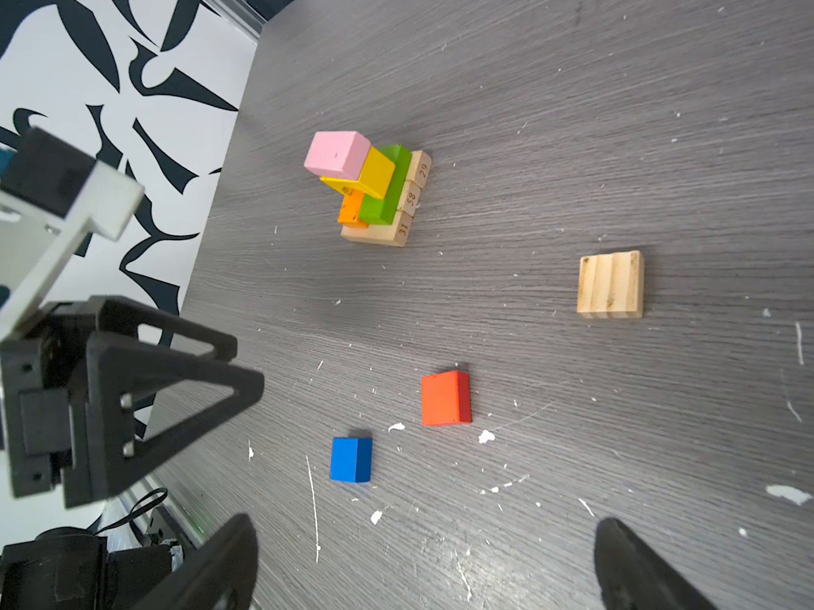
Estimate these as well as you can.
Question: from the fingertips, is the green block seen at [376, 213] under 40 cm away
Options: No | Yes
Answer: Yes

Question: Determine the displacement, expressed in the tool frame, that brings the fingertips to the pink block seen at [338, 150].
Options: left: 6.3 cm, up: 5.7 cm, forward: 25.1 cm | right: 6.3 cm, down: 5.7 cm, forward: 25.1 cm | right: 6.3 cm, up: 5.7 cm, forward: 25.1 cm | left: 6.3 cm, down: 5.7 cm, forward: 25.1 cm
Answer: left: 6.3 cm, up: 5.7 cm, forward: 25.1 cm

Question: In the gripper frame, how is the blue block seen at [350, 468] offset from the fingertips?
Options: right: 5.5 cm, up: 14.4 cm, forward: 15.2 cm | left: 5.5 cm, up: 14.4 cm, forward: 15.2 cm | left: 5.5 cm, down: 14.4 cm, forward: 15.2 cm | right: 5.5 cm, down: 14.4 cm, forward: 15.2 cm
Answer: left: 5.5 cm, down: 14.4 cm, forward: 15.2 cm

